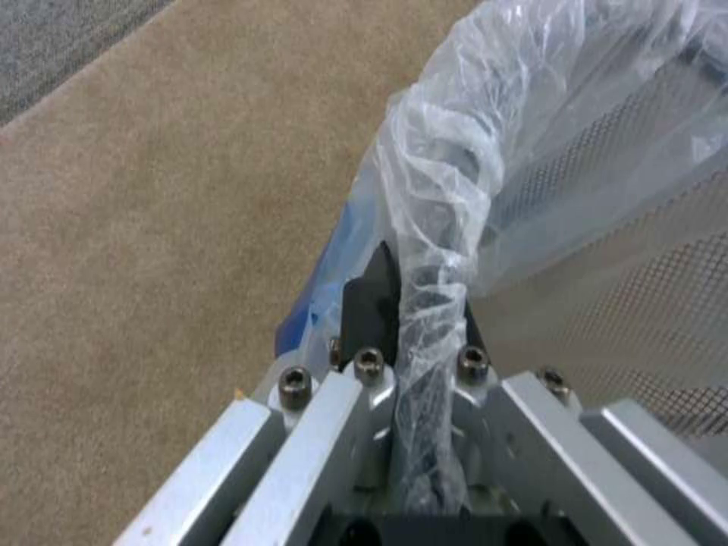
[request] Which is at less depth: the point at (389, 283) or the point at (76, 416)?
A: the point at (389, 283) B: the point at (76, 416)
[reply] A
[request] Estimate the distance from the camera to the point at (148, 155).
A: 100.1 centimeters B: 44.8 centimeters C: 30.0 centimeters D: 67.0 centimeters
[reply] B
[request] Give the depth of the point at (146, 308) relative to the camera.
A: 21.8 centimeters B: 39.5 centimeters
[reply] B
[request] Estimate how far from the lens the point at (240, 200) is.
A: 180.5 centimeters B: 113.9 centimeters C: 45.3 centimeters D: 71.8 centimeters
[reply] C
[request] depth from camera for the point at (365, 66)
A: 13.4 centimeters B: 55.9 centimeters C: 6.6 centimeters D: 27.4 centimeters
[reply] B
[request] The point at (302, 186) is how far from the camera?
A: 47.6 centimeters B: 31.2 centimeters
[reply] A
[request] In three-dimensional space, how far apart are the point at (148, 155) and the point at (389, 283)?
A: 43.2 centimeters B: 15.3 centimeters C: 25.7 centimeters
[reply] A
